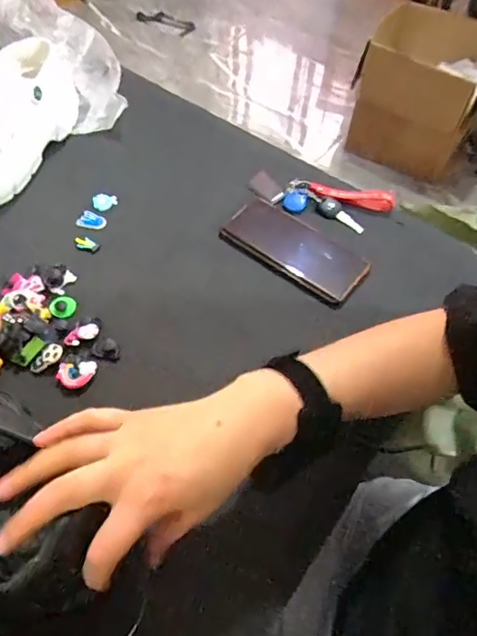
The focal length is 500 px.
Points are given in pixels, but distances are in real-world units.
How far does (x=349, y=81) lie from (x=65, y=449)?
2270 millimetres

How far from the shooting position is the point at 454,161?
208.4 cm

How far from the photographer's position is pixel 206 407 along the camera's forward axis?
33.2cm

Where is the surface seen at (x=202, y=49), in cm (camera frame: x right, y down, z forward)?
(-16.2, -120.4, 226.8)

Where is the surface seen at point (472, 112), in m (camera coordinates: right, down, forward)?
(0.856, -0.750, 1.810)

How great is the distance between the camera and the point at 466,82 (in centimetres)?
162.8

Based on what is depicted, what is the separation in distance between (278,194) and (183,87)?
74.15 inches

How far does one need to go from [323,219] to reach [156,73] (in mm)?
2016

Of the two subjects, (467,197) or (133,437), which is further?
(467,197)

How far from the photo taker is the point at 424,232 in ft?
1.942

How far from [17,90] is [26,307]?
252 millimetres

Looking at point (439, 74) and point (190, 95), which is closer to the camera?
point (439, 74)

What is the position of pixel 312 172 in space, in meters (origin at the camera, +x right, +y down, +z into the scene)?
(0.098, -0.193, 0.665)

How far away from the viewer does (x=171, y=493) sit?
0.299m

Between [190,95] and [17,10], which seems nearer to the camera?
[17,10]

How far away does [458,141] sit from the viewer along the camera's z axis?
1.973 m

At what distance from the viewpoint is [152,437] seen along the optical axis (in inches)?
12.50

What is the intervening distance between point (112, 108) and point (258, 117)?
155.7 cm

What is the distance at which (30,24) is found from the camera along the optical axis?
0.721 m

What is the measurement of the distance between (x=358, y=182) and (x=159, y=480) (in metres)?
1.801

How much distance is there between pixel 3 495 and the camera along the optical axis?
302 millimetres

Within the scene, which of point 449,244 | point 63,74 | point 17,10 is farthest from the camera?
point 17,10

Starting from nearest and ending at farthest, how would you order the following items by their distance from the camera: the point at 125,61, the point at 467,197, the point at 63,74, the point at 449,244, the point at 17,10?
the point at 449,244
the point at 63,74
the point at 17,10
the point at 467,197
the point at 125,61
